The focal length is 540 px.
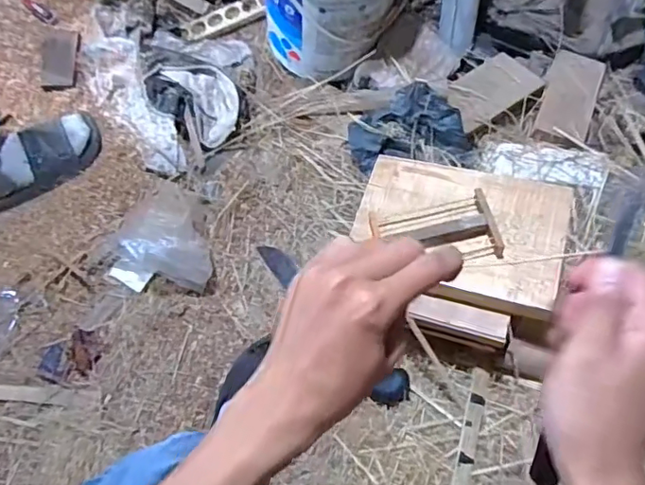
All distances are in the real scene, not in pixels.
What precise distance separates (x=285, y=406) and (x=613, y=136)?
101.4cm

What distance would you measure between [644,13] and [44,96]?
121.7 centimetres

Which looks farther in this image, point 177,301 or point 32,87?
point 32,87

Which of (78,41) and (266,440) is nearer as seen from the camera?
(266,440)

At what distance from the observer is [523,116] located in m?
1.065

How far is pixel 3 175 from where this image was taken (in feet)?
3.279

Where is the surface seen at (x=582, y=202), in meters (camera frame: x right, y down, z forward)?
(0.451, -0.070, 0.934)

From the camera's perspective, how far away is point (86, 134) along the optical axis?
105.8 cm

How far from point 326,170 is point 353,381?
0.775 metres

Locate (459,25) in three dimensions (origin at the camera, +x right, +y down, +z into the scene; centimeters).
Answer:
(27.9, -44.3, 109.7)

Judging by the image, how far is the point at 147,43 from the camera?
3.650ft

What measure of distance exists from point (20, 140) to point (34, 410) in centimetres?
50.0

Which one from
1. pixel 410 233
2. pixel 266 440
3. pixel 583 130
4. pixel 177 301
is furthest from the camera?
pixel 583 130

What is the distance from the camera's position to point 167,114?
3.419 feet

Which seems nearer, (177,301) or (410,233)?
(410,233)

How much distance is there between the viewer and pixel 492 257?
2.396ft

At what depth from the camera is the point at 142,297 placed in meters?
0.932

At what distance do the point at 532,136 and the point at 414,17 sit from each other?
13.65 inches

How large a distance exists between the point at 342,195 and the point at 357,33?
0.318 m

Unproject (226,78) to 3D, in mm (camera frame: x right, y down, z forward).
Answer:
(-191, -327, 1072)

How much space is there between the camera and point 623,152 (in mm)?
1011

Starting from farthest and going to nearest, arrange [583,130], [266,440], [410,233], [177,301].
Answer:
[583,130], [177,301], [410,233], [266,440]

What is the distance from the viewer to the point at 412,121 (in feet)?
3.388
